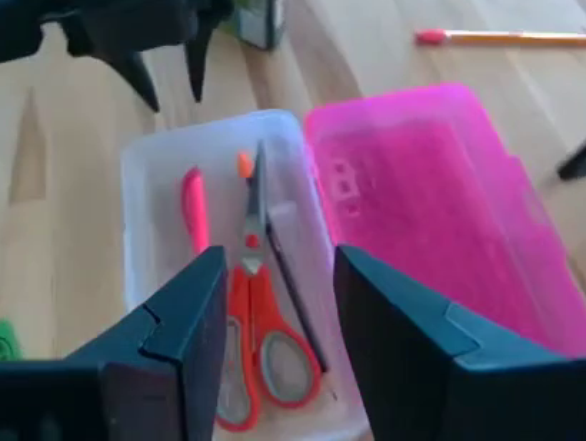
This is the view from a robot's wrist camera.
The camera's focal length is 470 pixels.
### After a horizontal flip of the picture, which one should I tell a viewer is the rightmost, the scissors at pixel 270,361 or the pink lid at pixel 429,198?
the scissors

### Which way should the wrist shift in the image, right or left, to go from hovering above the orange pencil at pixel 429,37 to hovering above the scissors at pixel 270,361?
left

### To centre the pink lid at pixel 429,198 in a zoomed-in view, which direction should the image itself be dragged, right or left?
left

